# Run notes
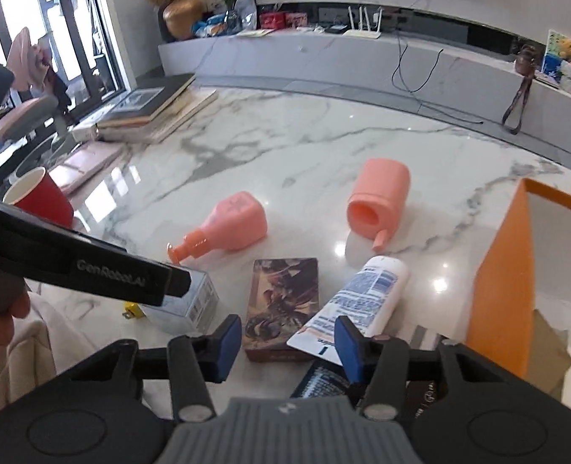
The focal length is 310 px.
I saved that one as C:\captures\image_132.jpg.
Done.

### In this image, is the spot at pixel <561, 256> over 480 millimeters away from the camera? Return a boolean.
false

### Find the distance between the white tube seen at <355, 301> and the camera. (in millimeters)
Depth: 223 millimeters.

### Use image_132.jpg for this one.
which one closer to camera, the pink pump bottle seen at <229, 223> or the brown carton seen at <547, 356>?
I'd say the brown carton.

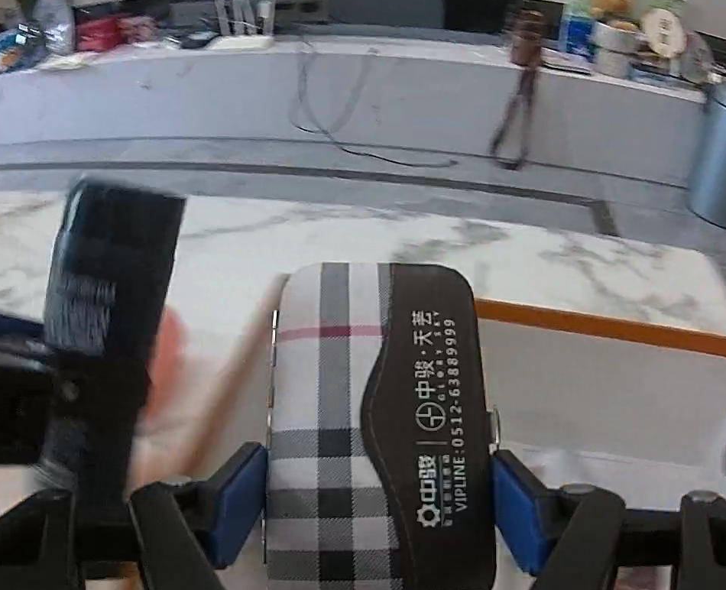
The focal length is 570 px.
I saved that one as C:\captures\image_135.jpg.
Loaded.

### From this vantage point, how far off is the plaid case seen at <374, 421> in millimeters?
The depth is 136 millimeters.

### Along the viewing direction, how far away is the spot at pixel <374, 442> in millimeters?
About 133 millimeters.

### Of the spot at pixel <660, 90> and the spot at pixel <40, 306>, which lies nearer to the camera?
the spot at pixel <40, 306>

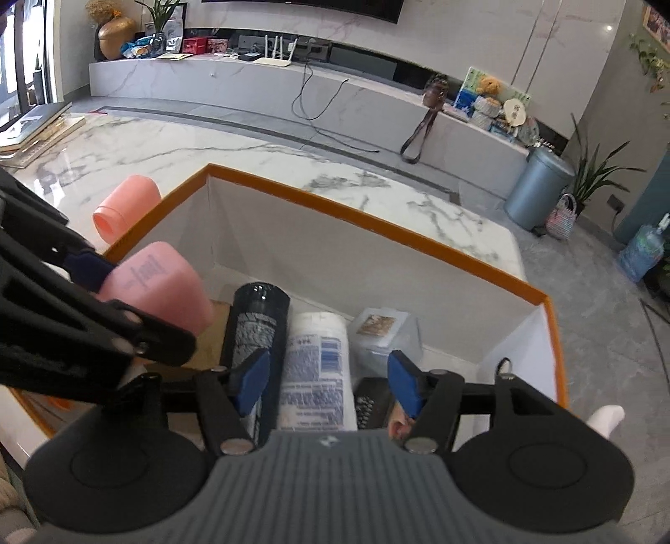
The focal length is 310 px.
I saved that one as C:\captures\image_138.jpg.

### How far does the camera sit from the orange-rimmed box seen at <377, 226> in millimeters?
About 217 millimeters from the camera.

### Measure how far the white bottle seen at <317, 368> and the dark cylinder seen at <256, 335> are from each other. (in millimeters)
Approximately 45 millimeters.

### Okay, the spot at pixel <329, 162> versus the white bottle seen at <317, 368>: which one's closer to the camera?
The white bottle seen at <317, 368> is in front.

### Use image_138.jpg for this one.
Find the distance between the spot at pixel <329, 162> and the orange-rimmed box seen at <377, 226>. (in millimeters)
It's about 325 millimeters.

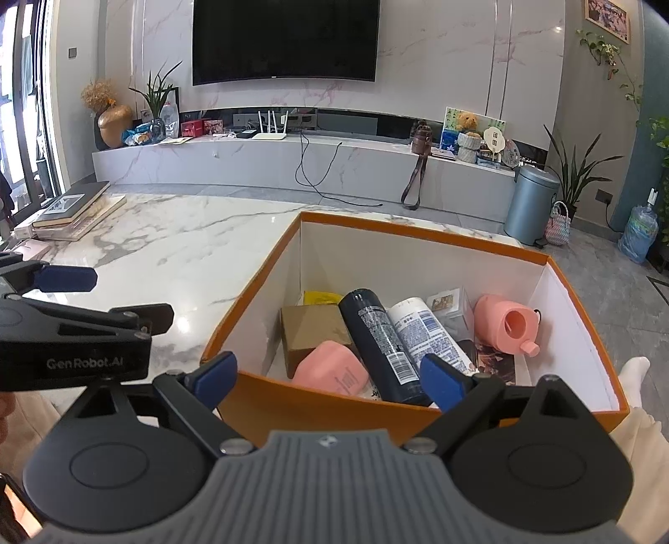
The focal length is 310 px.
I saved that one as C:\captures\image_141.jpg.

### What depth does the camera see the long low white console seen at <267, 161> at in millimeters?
Close to 1750 millimeters.

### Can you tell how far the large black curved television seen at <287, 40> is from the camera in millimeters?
Its depth is about 1427 millimeters.

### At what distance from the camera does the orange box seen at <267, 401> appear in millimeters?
Its depth is about 162 millimeters.

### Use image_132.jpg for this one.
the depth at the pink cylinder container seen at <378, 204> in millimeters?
The pink cylinder container seen at <378, 204> sits about 278 millimeters away.

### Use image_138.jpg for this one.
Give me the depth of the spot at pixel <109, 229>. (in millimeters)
Roughly 273 millimeters from the viewpoint.

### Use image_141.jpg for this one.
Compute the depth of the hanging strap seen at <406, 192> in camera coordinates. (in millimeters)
The hanging strap seen at <406, 192> sits about 1703 millimeters away.

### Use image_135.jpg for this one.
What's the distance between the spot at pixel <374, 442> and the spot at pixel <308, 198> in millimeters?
Just about 1405 millimeters.

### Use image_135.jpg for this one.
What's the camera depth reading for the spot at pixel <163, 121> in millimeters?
1841 millimeters.

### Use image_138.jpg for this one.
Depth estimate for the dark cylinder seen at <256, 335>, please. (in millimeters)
198 millimeters.

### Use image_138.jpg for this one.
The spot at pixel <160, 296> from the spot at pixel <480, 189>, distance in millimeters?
It's about 1748 millimeters.

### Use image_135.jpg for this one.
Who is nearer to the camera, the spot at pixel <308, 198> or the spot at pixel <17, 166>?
The spot at pixel <308, 198>, by the look of it.

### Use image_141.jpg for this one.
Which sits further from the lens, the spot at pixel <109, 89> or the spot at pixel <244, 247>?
The spot at pixel <109, 89>.

